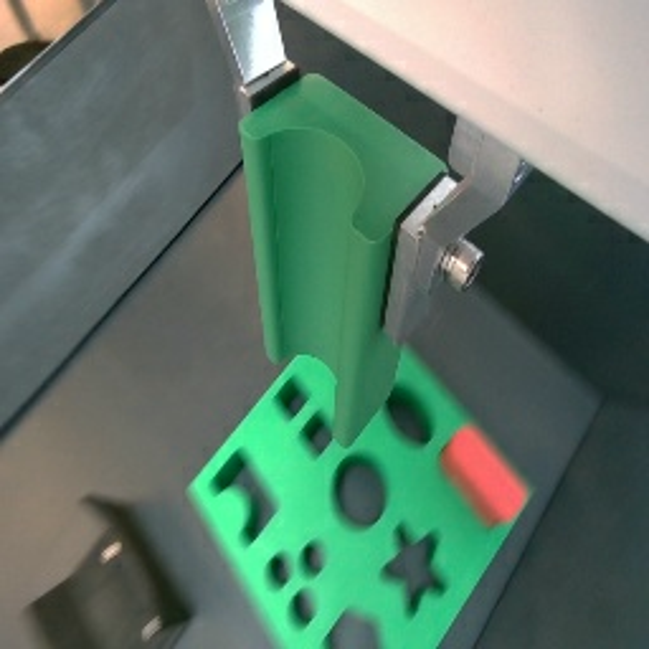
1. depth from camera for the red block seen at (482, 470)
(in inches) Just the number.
12.5
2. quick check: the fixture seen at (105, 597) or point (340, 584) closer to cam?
point (340, 584)
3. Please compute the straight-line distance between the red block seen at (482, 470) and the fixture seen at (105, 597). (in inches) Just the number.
15.1
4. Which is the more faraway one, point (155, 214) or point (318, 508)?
point (155, 214)
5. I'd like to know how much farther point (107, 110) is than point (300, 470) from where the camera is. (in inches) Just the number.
4.2
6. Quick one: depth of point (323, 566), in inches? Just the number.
14.0
